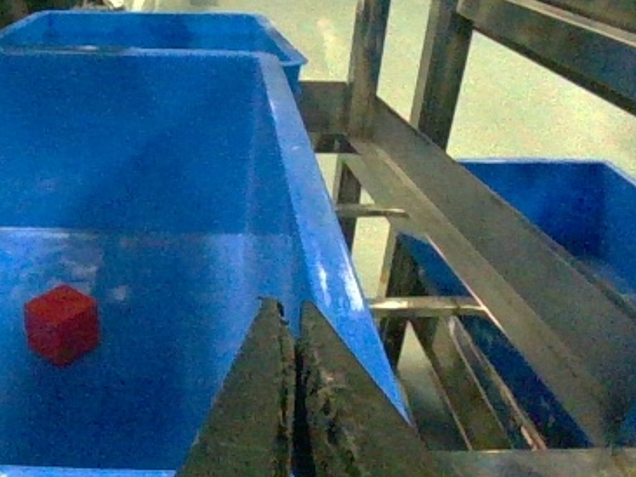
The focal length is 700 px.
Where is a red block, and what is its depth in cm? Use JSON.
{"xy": [60, 319], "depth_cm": 45.6}
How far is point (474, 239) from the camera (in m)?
0.684
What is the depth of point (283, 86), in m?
0.507
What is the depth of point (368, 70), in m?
1.040
